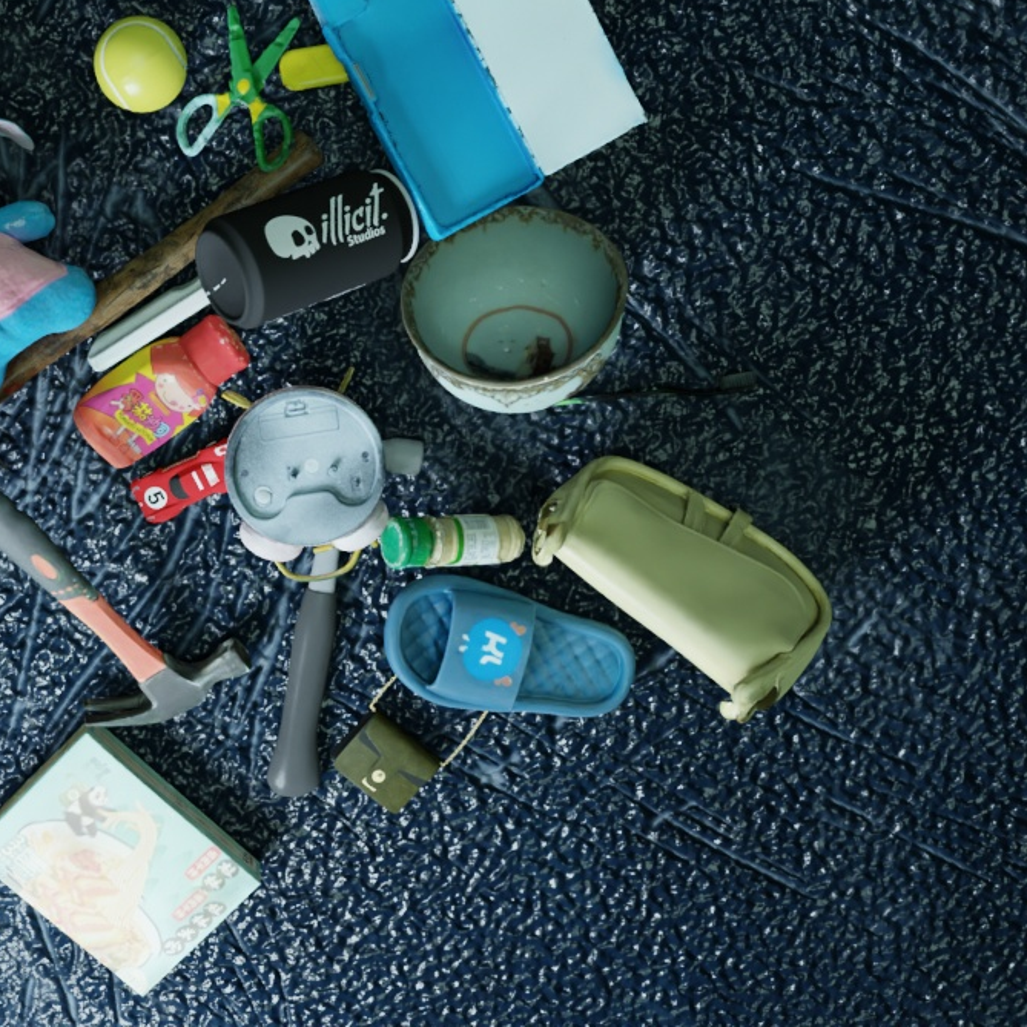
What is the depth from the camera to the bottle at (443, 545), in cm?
108.3
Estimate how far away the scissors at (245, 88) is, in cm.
101.5
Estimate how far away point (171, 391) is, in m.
1.030
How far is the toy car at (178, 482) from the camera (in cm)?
108.8
